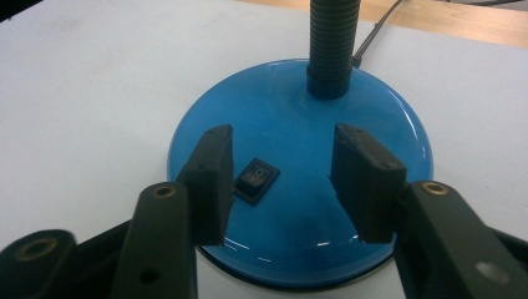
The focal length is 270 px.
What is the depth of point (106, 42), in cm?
26.3
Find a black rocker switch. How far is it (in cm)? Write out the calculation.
Pixel: (253, 182)
Edges: (242, 197), (267, 163)
Size in the image = √((267 - 242)² + (197 - 163)²) = 42 px
Real size ≈ 2.0 cm
Depth = focal length × real size / size in the image = 270 × 2.0 / 42 = 12.9 cm
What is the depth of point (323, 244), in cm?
11.0
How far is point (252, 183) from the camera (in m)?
0.124
